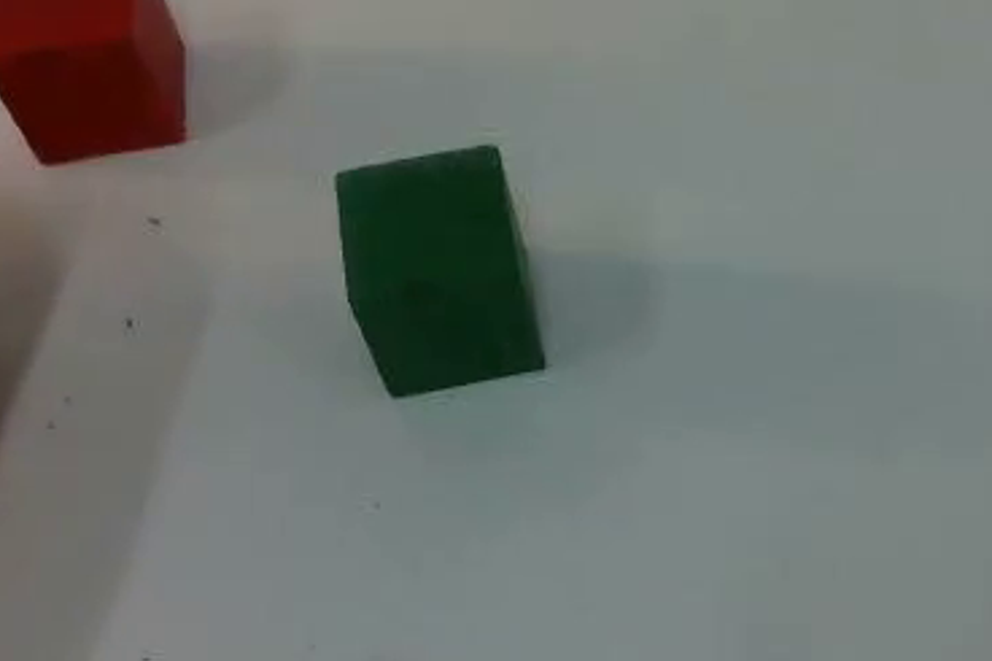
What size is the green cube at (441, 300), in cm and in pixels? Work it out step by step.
Actual size ≈ 6.7 cm
Edges: (413, 159), (458, 386)
Apparent size = √((458 - 413)² + (386 - 159)²) = 231 px
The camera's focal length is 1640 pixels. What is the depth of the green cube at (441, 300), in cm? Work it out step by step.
Depth = focal length × actual size / apparent size = 1640 × 6.7 / 231 = 47.6 cm
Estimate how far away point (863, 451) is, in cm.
48.0
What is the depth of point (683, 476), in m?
0.48
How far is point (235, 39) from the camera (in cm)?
57.7
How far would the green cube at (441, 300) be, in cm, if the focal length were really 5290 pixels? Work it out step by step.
Depth = focal length × actual size / apparent size = 5290 × 6.7 / 231 = 153.4 cm
